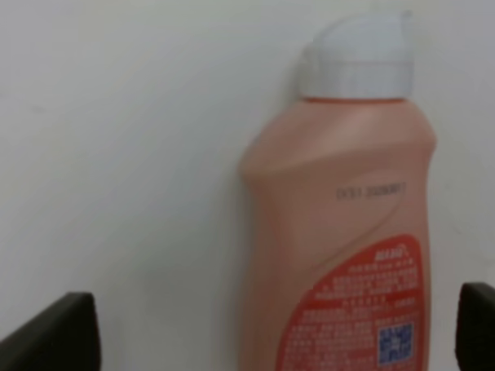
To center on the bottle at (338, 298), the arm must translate right.
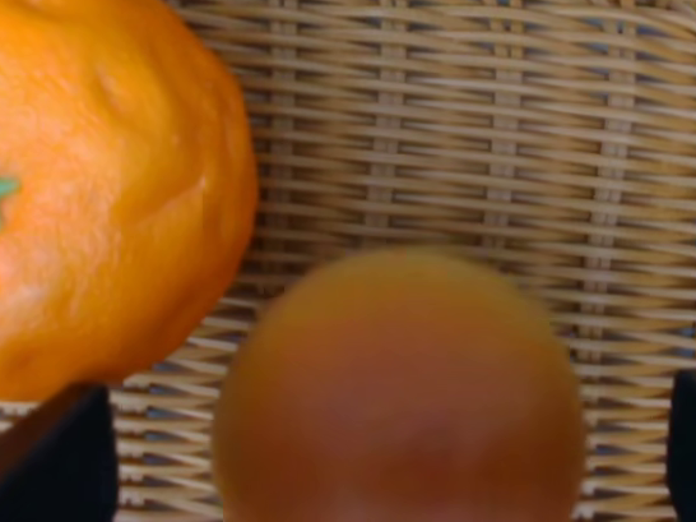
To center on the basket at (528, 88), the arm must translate right.
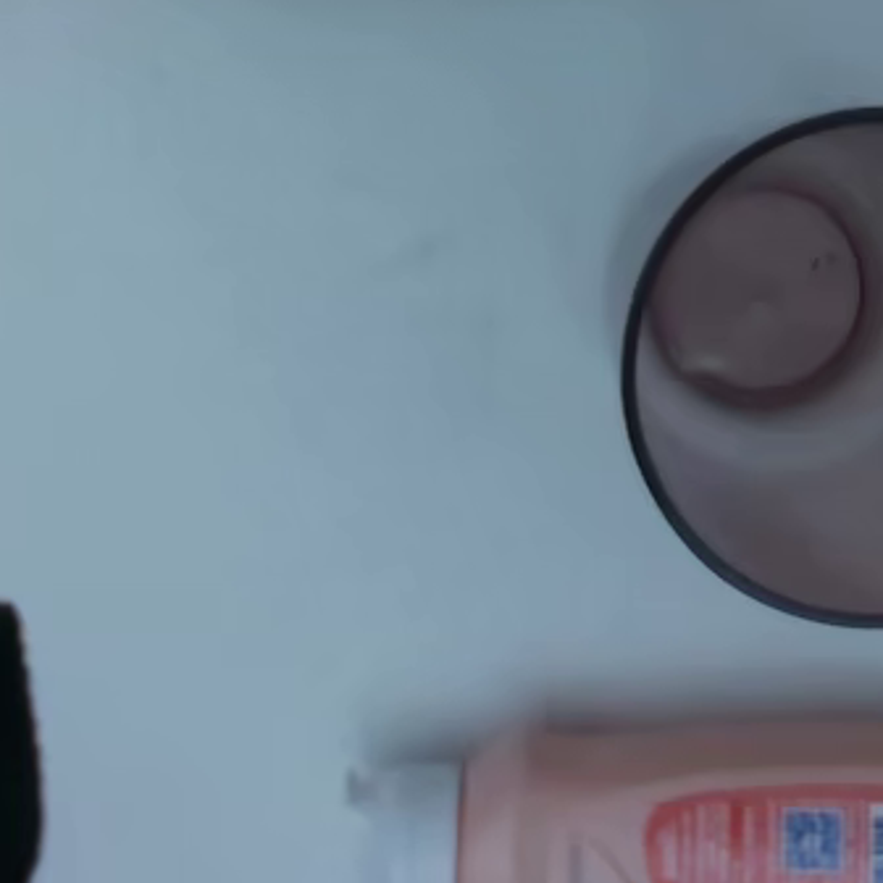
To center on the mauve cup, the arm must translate right.
